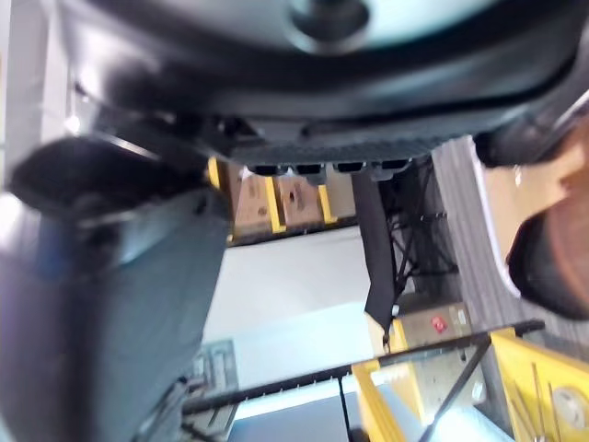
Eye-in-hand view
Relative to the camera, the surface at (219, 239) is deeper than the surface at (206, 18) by four centimetres.
